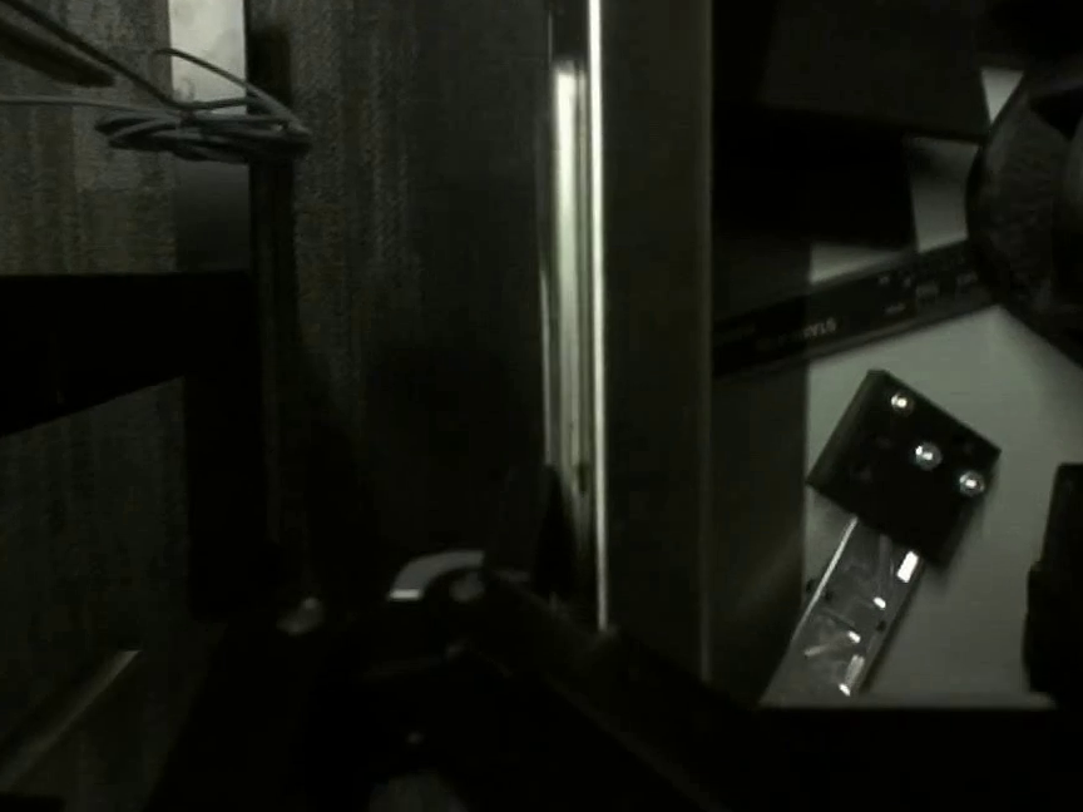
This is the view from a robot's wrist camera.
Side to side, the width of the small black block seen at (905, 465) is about 4 centimetres.
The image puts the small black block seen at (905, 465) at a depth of 21 centimetres.
